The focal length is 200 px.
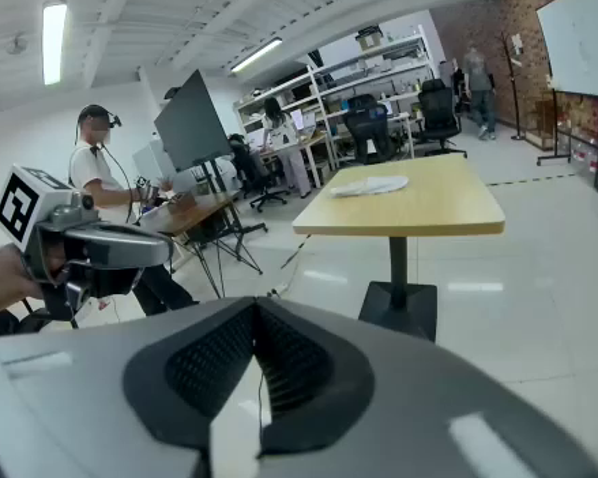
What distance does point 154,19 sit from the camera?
114.9 centimetres

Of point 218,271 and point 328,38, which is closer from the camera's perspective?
point 218,271

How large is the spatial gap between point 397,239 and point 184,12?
3.225m

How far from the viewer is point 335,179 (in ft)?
3.333

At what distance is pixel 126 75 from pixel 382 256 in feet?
13.731

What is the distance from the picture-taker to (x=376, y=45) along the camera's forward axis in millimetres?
2303

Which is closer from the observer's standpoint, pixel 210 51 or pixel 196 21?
pixel 196 21

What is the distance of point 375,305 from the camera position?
1.179 m

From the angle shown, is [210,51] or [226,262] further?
[210,51]

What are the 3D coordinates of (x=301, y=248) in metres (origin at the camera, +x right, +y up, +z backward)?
(0.026, -0.089, -1.942)

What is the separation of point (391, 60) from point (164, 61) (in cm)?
387.8

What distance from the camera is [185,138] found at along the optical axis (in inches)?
63.00

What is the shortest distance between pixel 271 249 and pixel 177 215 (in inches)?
39.57

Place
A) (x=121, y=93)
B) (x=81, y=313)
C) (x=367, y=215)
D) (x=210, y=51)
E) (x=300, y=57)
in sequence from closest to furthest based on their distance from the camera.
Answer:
(x=367, y=215), (x=81, y=313), (x=121, y=93), (x=210, y=51), (x=300, y=57)

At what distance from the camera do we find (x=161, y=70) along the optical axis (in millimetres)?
2162

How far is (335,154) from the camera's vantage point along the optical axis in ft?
12.035

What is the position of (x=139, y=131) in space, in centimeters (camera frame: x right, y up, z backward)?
(-235.7, 153.8, -219.6)

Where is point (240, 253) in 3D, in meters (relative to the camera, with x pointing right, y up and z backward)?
(-0.603, -0.169, -2.108)

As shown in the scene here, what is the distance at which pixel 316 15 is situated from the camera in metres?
2.263

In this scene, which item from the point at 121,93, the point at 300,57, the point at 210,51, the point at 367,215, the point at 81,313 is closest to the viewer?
the point at 367,215

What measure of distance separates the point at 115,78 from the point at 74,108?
84.4cm

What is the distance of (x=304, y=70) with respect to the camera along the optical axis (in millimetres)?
4030

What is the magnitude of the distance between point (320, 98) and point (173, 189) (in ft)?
9.430
